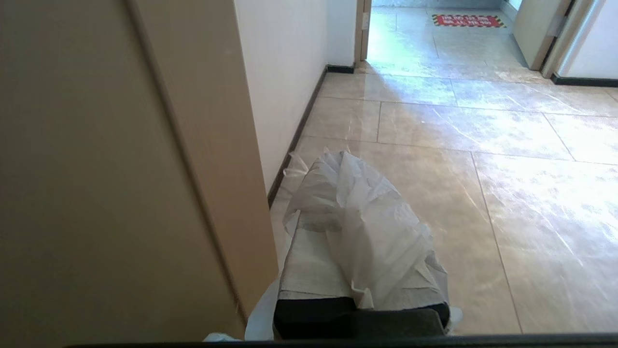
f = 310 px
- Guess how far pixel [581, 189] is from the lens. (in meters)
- 1.156m.
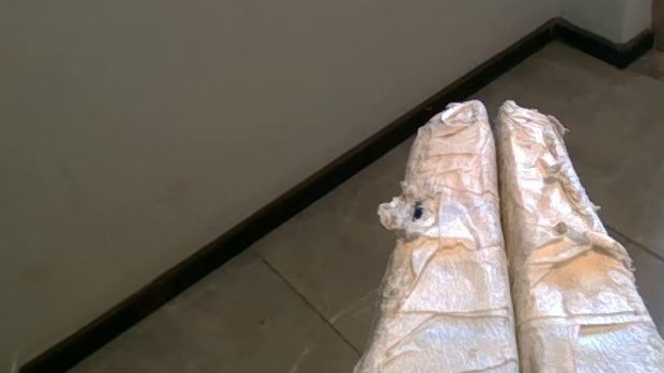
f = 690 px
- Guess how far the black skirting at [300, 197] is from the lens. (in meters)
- 1.165m.
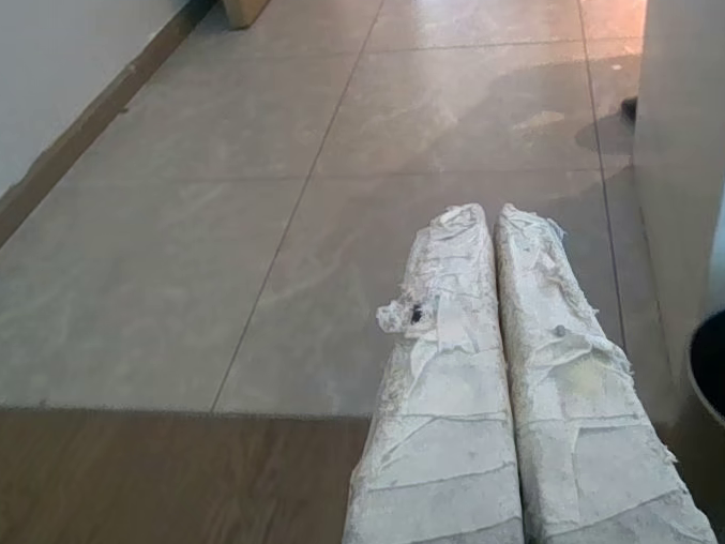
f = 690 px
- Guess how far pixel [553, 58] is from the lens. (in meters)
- 1.731m.
